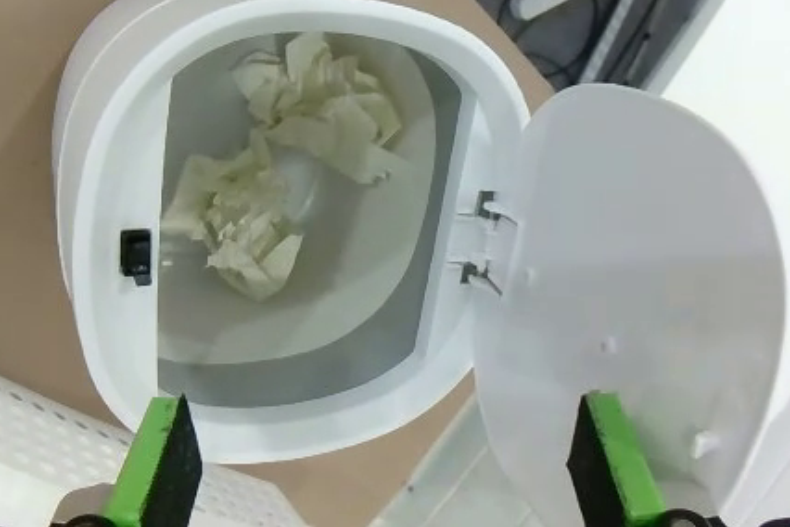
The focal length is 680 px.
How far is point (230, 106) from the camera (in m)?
0.274
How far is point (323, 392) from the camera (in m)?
0.214
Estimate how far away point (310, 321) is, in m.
0.266
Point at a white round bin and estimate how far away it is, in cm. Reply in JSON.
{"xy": [314, 370], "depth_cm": 23.1}
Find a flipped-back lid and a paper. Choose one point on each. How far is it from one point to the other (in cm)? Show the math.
Flipped-back lid: at (644, 292), depth ≈ 13.0 cm
Paper: at (314, 102), depth ≈ 27.6 cm
Gap across the image ≈ 10.6 cm
Depth gap = 27.6 - 13.0 = 14.6 cm
Distance = sqrt(gap across the image^2 + depth gap^2) = sqrt(10.6^2 + 14.6^2) = 18.0 cm
